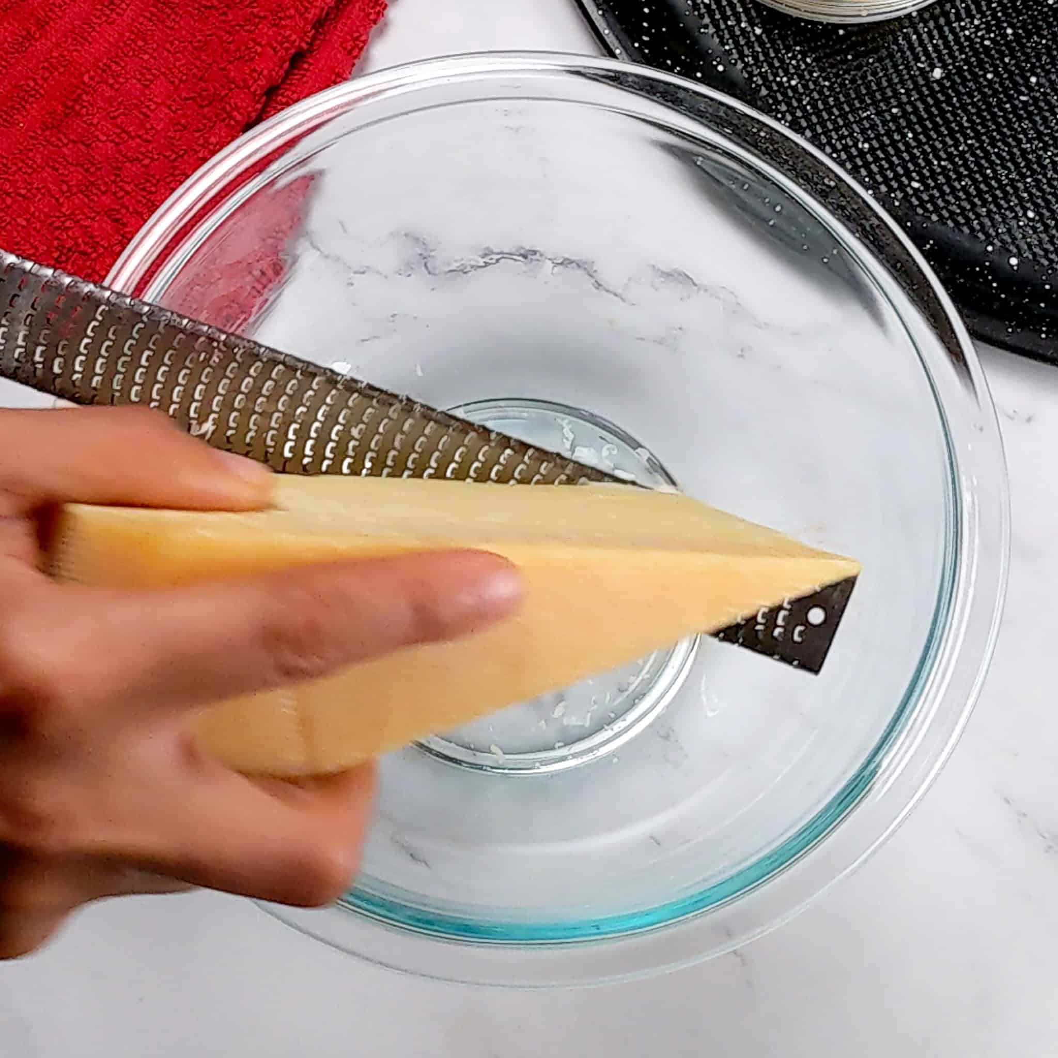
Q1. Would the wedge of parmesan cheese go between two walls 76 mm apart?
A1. Yes

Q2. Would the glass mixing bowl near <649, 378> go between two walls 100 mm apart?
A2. No

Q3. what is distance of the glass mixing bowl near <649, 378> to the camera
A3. Roughly 531 mm

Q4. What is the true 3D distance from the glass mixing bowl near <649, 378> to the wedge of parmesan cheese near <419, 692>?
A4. Roughly 188 mm

